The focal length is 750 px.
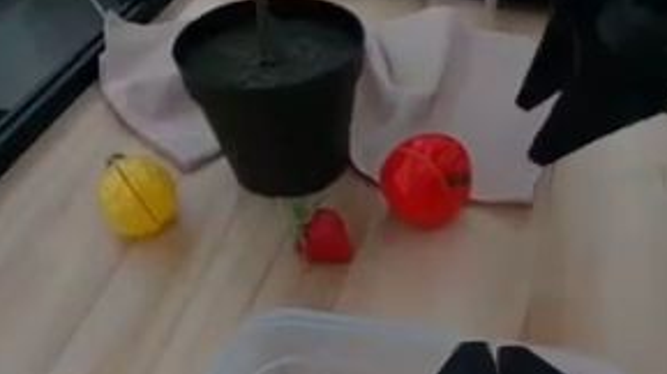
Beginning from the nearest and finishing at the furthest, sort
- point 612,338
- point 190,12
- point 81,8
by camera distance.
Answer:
point 612,338 → point 190,12 → point 81,8

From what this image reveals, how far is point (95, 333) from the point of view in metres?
0.445

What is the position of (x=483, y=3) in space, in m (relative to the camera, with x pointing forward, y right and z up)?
(0.715, 0.144, 0.173)

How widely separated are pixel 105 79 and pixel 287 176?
223mm

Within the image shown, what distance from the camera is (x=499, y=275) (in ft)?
1.468

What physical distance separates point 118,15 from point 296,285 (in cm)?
37.2

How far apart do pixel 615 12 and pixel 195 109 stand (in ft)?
1.201

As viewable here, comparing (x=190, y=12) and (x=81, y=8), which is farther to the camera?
(x=81, y=8)

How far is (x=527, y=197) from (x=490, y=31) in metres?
0.230

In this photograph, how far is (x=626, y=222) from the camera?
1.548 ft

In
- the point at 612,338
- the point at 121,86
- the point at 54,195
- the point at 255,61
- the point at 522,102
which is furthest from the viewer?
the point at 121,86

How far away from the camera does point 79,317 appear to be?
45.6 centimetres

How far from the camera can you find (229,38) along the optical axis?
52.0 centimetres

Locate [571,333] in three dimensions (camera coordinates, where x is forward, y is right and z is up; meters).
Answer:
(0.408, 0.136, -0.083)

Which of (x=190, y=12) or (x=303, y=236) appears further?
(x=190, y=12)

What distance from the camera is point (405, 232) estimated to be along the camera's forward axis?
485 millimetres

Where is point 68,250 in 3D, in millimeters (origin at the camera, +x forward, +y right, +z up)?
(503, -168, -42)

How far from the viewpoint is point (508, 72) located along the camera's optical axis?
2.004 feet

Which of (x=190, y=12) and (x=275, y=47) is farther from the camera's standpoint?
(x=190, y=12)

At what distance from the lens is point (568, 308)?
1.385 ft

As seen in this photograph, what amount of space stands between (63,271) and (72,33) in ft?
7.338

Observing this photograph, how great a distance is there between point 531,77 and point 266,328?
232 millimetres

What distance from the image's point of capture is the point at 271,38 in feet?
1.620
